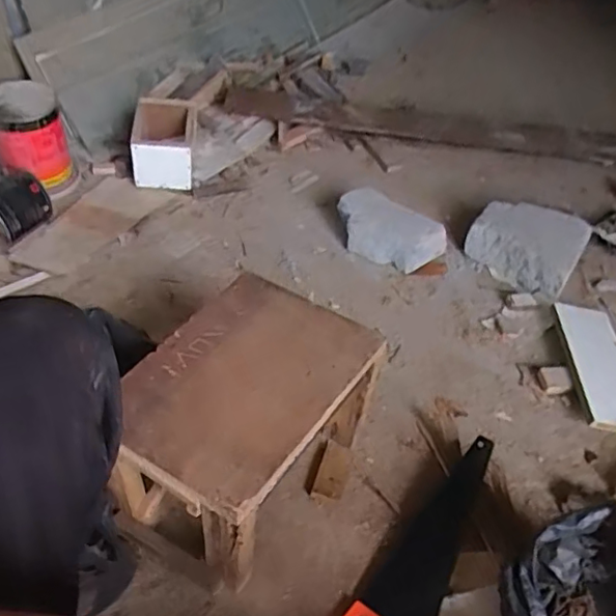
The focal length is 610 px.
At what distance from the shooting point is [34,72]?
1.458 metres

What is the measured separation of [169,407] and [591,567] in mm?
538

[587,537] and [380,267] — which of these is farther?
[380,267]

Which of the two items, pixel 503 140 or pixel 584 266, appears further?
pixel 503 140

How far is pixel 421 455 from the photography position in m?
0.909

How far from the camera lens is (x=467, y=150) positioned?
1595 mm

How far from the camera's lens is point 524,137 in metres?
1.661

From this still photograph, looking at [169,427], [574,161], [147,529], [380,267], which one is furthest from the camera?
[574,161]

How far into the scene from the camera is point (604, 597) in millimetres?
713

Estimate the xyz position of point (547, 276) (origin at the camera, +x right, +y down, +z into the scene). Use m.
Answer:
(0.433, -0.046, 1.206)

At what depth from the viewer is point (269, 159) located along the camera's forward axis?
4.993 ft

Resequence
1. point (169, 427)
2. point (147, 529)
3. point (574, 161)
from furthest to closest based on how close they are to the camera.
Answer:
point (574, 161) > point (147, 529) > point (169, 427)

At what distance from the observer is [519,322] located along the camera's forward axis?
3.769 feet

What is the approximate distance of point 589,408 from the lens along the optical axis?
99.6 centimetres

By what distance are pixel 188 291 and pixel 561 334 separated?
67.4cm

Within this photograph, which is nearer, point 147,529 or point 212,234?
point 147,529

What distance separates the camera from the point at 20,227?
3.921 feet

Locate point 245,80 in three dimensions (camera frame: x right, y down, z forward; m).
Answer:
(-0.175, -0.577, 1.752)

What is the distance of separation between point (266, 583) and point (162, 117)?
40.41 inches

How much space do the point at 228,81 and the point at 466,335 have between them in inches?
39.77

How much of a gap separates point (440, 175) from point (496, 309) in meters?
0.463

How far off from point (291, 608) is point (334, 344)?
0.336 metres

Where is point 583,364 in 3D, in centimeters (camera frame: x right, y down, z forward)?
(45.3, 10.2, 106.7)
